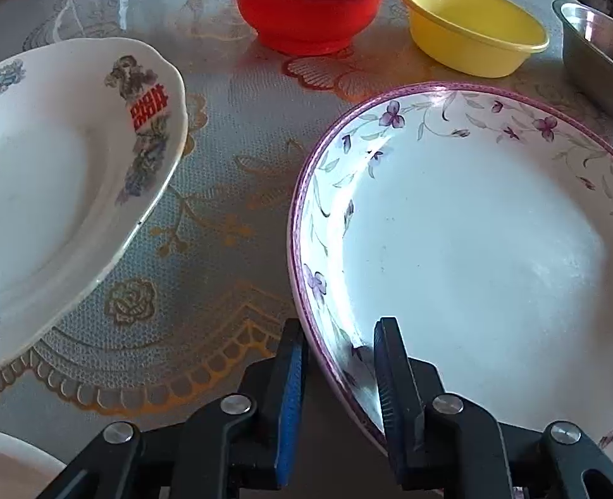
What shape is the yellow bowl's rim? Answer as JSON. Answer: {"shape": "round"}
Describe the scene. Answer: A black two-fingered gripper reaches over a table covered with a patterned grey and gold cloth. A large white dish with a purple rim and floral decoration is on the right, and a white plate with dark floral designs and red markings is on the left. A red container, a yellow bowl and a metallic container are partly visible along the top.
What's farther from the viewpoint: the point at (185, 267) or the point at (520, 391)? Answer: The more distant is the point at (185, 267).
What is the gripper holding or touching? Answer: Its fingers are on either side of the rim of the large white dish with purple flowers.
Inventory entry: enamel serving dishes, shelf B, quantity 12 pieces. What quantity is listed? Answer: The listed quantity is 12 pieces.
